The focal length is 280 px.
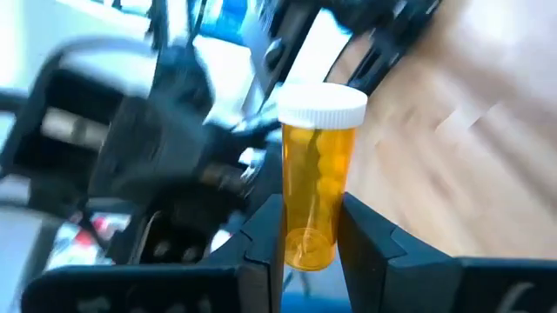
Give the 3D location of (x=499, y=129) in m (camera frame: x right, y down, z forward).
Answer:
(0.309, -0.040, 0.401)

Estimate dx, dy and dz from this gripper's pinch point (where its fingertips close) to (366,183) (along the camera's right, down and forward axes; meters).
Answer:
(0.171, 0.041, 0.511)

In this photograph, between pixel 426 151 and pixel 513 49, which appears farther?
pixel 426 151

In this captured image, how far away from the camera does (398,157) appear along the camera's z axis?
0.55 metres

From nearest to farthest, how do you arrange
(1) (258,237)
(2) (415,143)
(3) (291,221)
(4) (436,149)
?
(1) (258,237), (3) (291,221), (4) (436,149), (2) (415,143)

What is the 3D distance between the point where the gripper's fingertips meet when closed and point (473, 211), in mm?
418

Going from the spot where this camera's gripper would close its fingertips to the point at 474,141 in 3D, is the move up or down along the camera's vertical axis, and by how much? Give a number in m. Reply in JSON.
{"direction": "up", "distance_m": 0.043}

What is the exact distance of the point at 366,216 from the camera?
3.30 inches

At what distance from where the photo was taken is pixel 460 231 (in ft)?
1.41

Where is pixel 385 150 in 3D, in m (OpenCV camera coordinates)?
(0.210, -0.013, 0.586)

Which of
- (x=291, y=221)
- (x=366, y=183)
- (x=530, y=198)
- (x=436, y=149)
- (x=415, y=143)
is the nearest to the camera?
(x=291, y=221)

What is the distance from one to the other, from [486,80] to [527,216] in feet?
0.66

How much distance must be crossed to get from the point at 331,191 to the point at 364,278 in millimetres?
26

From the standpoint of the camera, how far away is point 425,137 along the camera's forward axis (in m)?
0.51

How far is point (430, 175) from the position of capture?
487 millimetres

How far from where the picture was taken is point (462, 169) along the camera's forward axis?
1.442 feet

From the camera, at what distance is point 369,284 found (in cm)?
7.2

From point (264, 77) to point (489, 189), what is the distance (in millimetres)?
800

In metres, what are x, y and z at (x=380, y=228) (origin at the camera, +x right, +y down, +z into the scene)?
(0.026, 0.019, 0.076)

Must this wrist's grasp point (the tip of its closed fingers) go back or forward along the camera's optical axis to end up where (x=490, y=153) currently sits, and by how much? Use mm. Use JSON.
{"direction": "forward", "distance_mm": 298}

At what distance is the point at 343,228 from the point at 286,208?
0.063 ft

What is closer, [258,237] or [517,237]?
[258,237]

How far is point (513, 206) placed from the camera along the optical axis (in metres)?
0.38

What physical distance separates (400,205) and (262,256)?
0.53 metres

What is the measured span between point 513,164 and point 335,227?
410mm

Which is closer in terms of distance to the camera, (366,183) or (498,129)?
(498,129)

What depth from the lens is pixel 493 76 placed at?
415 mm
